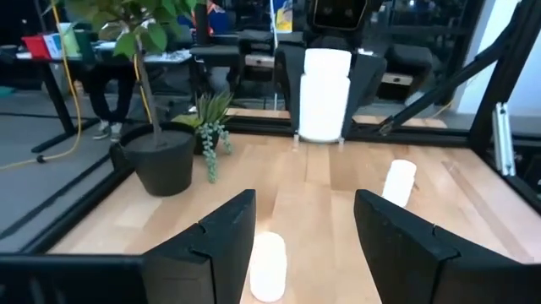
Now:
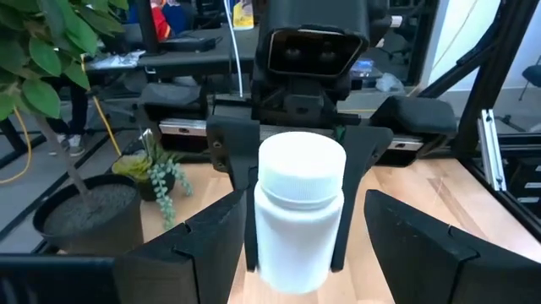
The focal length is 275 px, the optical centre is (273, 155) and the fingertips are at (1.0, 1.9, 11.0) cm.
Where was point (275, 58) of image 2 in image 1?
[318, 15]
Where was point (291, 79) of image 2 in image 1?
[326, 31]
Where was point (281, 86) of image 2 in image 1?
[320, 35]
